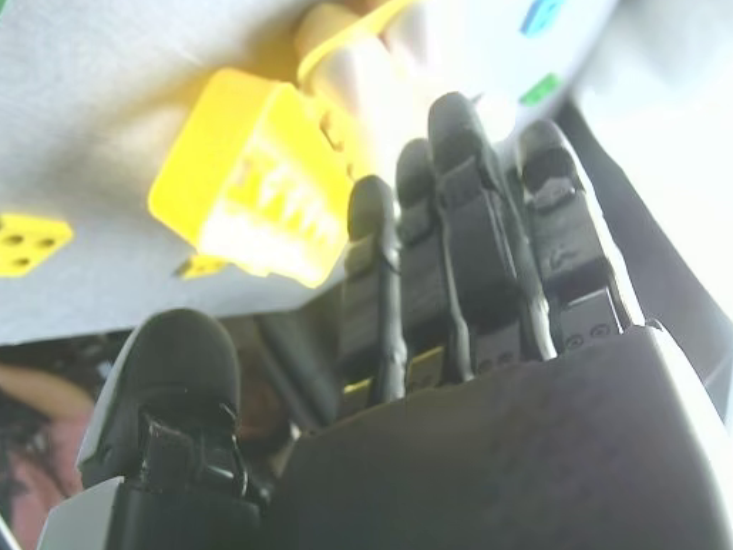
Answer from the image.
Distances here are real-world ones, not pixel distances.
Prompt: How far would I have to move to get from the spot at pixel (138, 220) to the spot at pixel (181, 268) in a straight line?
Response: 0.108 metres

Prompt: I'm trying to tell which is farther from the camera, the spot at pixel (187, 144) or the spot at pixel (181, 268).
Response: The spot at pixel (181, 268)

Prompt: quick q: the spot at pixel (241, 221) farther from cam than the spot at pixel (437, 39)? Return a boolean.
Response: True

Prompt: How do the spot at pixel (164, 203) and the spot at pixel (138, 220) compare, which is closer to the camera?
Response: The spot at pixel (164, 203)

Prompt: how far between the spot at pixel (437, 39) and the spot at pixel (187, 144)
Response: 0.128 metres

